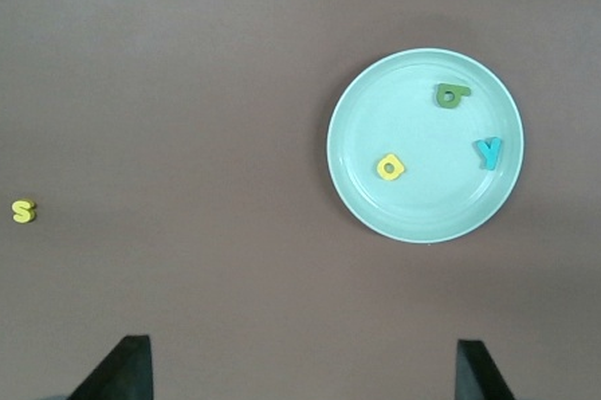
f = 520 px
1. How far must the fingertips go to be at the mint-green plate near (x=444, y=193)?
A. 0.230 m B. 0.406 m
B
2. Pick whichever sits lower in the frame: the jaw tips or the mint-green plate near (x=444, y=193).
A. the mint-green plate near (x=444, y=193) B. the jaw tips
B
